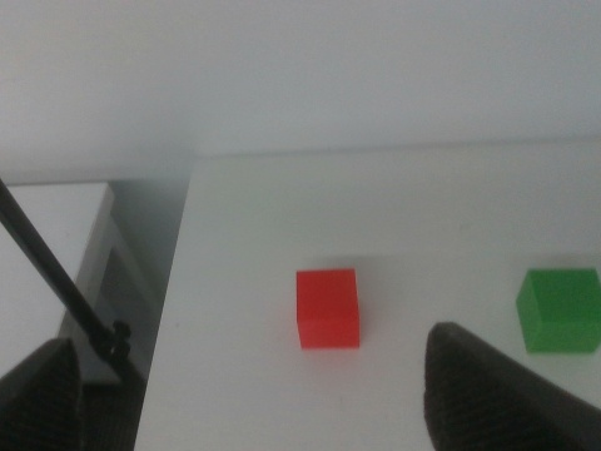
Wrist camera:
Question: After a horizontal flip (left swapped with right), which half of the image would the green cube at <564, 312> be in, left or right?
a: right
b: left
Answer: b

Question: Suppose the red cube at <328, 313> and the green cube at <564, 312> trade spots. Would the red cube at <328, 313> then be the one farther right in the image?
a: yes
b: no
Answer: a

